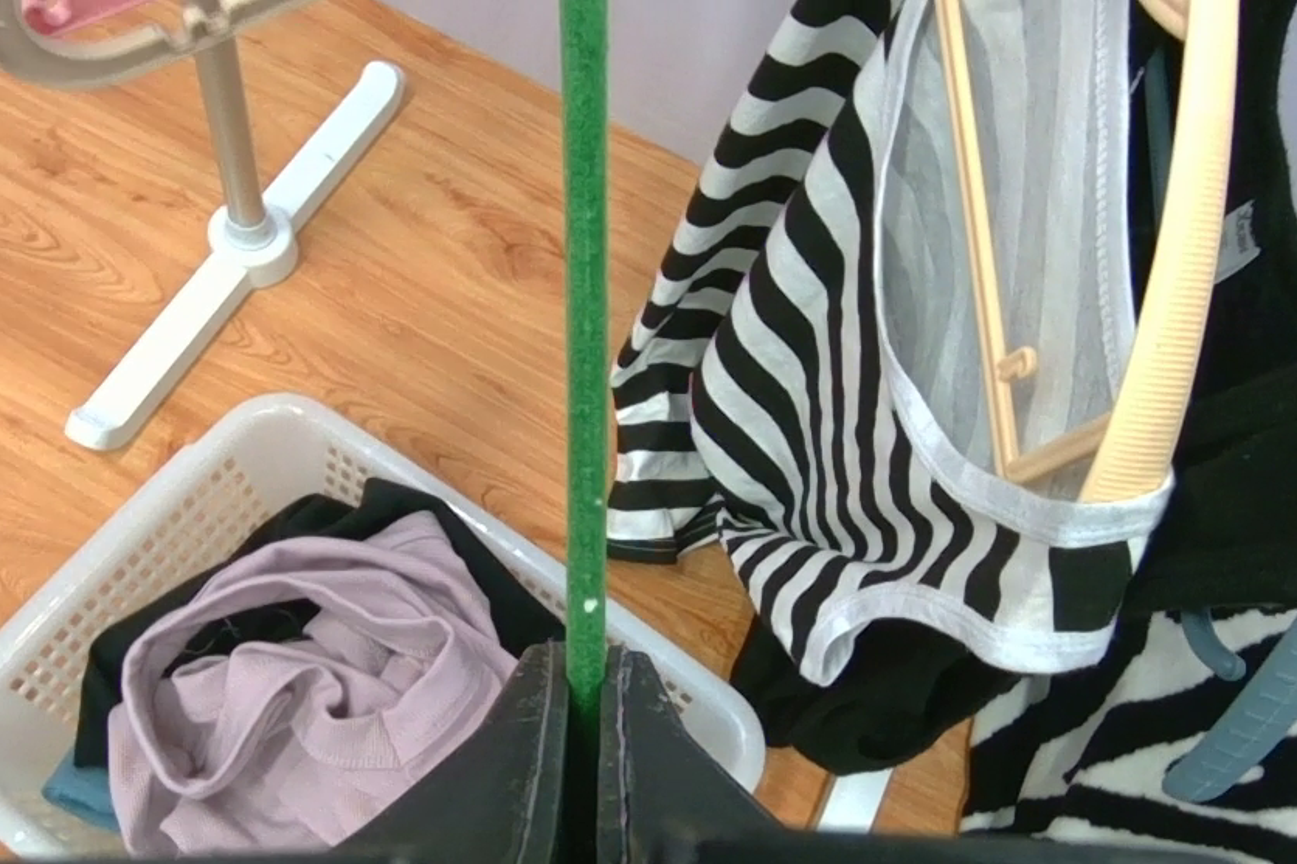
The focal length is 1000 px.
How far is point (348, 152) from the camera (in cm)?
73.7
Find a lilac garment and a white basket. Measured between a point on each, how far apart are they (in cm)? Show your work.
Lilac garment: at (278, 740), depth ≈ 45.2 cm
White basket: at (286, 450), depth ≈ 56.8 cm
Gap in the image plane ≈ 14.6 cm
Depth gap = 56.8 - 45.2 = 11.6 cm
Distance = √(gap in the image plane² + depth gap²) = √(14.6² + 11.6²) = 18.6 cm
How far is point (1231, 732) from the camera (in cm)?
23.9
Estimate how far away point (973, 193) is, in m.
0.328
